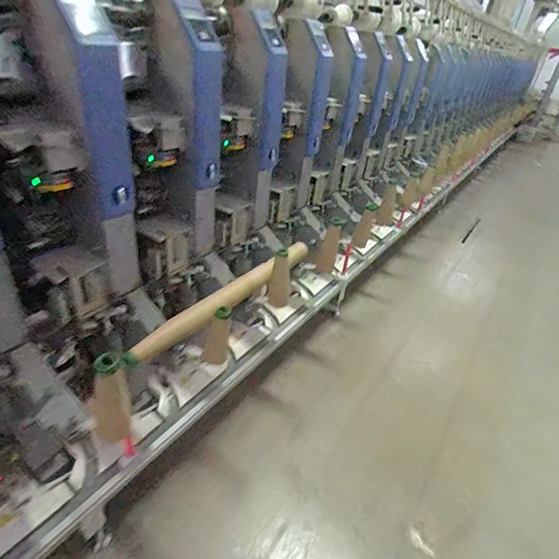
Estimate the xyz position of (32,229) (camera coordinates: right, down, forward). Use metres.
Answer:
(-0.561, -0.113, 0.879)

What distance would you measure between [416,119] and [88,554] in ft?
9.047

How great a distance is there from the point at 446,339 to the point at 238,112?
183.7 centimetres

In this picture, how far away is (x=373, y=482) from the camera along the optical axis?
1457 mm

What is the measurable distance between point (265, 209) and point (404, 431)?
3.623 ft

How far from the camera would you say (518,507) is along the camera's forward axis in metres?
1.448

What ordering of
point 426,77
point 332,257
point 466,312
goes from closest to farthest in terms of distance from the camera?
1. point 332,257
2. point 426,77
3. point 466,312

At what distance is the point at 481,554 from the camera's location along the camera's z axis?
1282mm

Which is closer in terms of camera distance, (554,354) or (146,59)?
(146,59)

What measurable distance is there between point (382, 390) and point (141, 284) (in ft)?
4.068

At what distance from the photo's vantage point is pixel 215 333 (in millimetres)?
1001

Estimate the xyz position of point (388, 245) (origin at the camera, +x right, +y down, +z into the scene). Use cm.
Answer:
(73.4, -22.6, 260.2)

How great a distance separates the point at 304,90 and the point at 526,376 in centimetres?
185.8

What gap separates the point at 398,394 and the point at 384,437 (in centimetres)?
27.6

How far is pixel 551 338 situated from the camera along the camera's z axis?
7.581 ft

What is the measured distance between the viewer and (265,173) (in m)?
1.424

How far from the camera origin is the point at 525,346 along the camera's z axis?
228.5 cm

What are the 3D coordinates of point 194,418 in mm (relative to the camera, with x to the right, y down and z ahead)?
(-297, 483, 1352)

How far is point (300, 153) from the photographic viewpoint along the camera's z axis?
1560 mm

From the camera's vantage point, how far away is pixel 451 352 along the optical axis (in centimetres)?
222.6

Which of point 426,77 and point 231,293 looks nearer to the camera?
point 231,293

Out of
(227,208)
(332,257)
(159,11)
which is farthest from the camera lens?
(332,257)
